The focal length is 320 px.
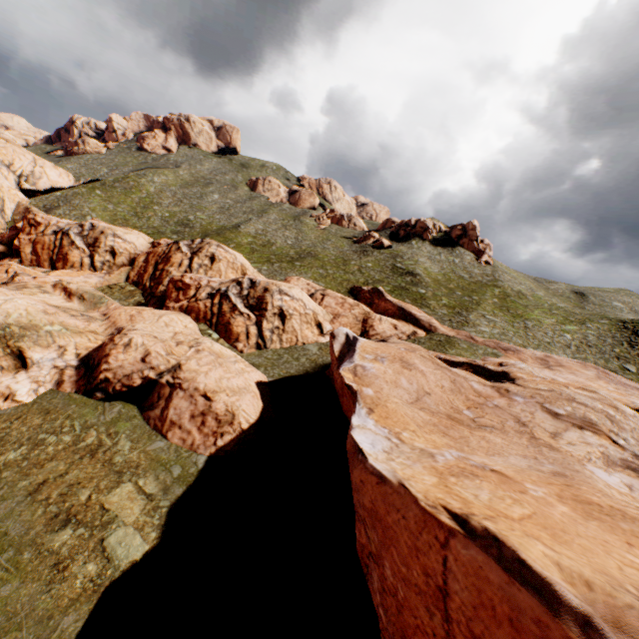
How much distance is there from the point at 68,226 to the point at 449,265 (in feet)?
223

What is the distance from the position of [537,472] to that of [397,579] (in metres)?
6.68

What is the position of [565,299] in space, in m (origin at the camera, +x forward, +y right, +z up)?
(68.06, 52.43, 4.36)

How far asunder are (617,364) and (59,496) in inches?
2039

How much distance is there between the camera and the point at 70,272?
4416 cm

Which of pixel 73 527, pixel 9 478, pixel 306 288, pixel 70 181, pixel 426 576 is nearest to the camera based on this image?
pixel 426 576

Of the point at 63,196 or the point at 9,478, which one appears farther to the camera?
the point at 63,196

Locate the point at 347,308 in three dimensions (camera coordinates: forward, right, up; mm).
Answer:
(40156, 3576, 1443)

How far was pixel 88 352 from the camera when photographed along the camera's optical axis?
982 inches

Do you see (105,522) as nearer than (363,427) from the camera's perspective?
No

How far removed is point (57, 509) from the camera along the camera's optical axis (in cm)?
1579

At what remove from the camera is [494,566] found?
6.82m

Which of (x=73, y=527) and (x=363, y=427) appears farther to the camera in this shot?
(x=73, y=527)

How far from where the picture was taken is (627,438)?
53.2ft

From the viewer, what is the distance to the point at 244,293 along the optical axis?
1395 inches

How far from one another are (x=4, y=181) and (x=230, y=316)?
60.7 metres

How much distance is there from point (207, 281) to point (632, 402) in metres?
40.5

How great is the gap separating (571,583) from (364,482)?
5.26m

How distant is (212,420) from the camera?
2091cm

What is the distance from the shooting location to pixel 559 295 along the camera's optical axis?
7094 centimetres

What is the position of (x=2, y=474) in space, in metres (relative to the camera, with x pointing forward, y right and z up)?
(17.06, -16.93, -8.29)

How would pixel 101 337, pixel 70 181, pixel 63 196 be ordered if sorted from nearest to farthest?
pixel 101 337 < pixel 63 196 < pixel 70 181

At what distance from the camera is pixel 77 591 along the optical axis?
1284 cm
